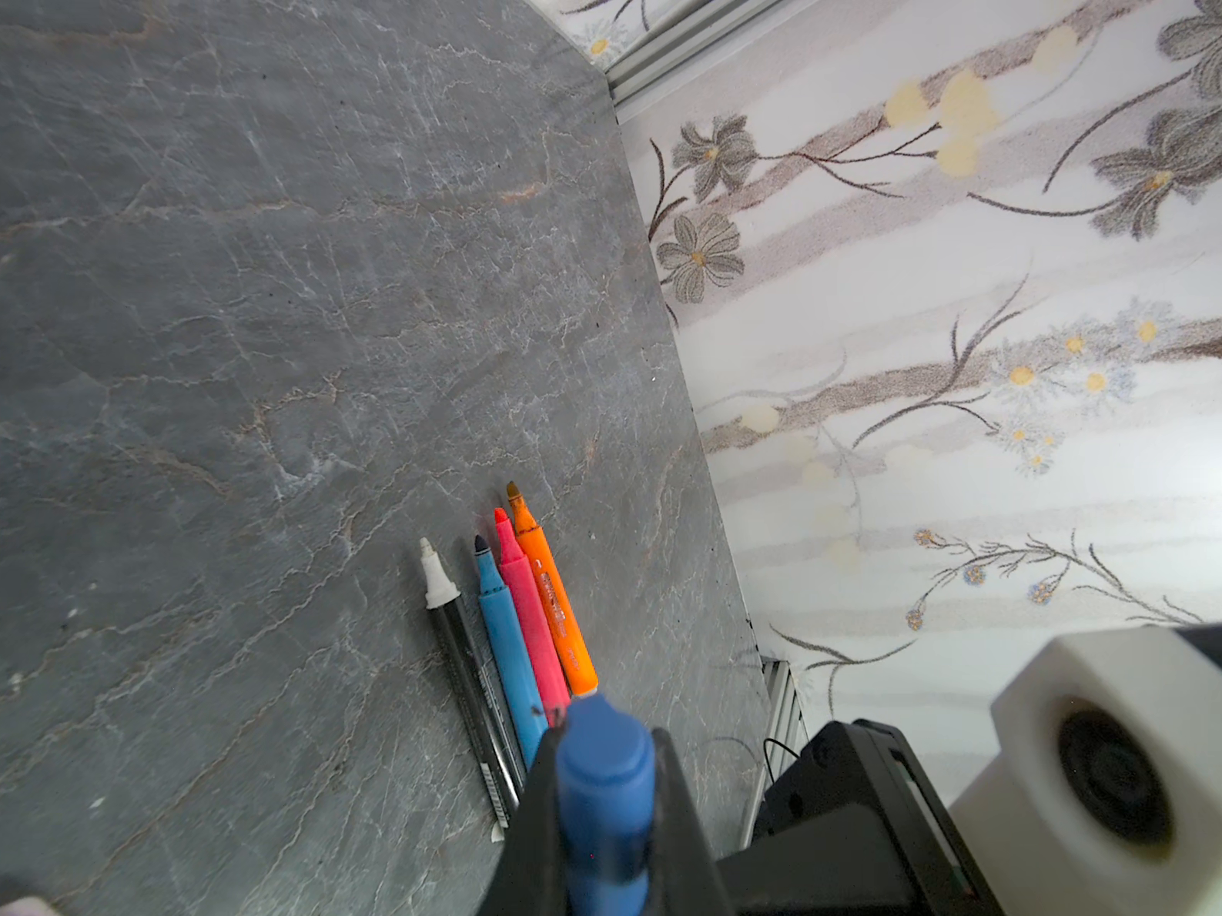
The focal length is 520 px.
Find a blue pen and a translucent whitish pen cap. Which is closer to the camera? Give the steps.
Blue pen: at (604, 755), depth ~ 6.8 cm
Translucent whitish pen cap: at (440, 588), depth ~ 21.3 cm
Depths: 6.8 < 21.3
Closer to the camera: blue pen
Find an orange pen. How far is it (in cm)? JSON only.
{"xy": [569, 643], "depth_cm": 27.5}
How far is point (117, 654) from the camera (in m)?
0.133
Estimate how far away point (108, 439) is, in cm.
14.0
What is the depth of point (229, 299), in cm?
17.5
